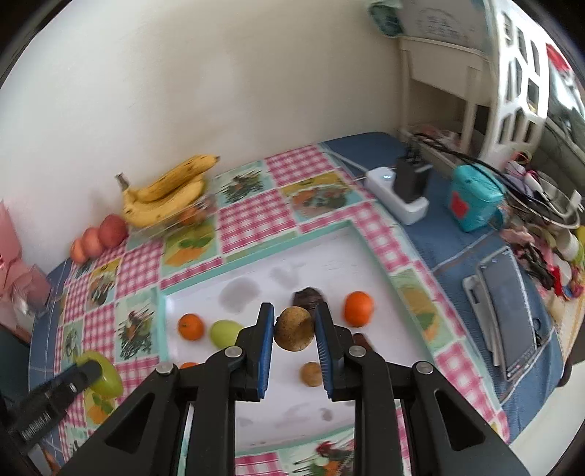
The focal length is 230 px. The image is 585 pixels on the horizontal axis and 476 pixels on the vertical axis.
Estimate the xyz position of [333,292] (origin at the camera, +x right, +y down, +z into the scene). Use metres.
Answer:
(0.052, 0.050, 0.272)

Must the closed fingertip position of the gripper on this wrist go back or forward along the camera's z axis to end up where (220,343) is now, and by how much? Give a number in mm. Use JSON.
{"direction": "forward", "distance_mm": 98}

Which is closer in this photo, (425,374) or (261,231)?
(425,374)

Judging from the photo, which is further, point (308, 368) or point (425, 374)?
point (308, 368)

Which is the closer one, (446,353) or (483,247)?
(446,353)

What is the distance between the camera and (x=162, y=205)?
0.349m

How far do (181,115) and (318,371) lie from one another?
0.504 m

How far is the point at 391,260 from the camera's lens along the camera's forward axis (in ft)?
0.937

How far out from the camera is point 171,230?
0.397 m

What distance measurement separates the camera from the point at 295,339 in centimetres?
11.7

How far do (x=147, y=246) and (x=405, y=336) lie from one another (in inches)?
18.75

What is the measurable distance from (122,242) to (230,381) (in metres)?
0.538

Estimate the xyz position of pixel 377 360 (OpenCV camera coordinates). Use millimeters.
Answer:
(32, 41, 73)

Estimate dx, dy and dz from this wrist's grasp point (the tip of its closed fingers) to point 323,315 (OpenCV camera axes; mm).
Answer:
(15, -5, -22)

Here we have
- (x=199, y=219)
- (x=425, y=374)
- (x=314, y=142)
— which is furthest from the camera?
(x=314, y=142)

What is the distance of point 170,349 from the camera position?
25.1 centimetres

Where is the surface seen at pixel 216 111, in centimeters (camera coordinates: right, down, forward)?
(-15.7, -29.2, 38.5)

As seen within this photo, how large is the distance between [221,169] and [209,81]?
21.2cm

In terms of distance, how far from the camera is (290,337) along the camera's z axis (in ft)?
0.383

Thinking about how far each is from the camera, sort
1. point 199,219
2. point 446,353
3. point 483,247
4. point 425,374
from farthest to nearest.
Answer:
point 199,219 > point 483,247 > point 446,353 > point 425,374

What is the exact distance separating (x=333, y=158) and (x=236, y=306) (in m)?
0.355

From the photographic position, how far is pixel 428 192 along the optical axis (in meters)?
0.353

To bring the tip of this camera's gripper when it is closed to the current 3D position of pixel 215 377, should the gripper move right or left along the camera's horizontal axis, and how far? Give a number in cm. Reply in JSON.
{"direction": "left", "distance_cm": 2.7}

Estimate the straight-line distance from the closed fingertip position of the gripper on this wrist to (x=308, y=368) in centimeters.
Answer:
11.2

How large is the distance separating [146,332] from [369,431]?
35.5 cm

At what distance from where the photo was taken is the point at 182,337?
0.816 feet

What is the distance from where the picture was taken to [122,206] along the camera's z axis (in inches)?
17.86
